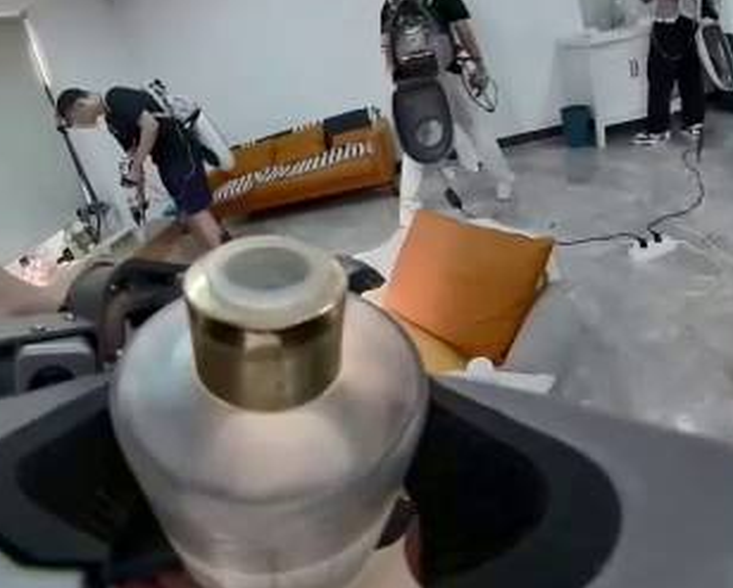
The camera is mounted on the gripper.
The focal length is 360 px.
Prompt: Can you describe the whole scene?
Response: A frosted, rounded bottle with a gold-coloured neck fills the foreground between the dark parts of a gripper. Behind it are an orange cushion on a pale seat, a brown sofa against a white wall, and a white cabinet beside a dark bin. Three people with equipment stand around the room, and cables run across the grey floor to a white power strip.

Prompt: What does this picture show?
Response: A close-up of a translucent bottle with a gold-coloured neck, held by a gripper in a room where people wearing backpack-like gear are standing or working.

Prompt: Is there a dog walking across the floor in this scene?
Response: No, there isn't.

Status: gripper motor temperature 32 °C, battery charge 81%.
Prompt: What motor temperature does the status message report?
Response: 32 °C

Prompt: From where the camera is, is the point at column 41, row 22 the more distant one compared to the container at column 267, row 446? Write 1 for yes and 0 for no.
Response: 1

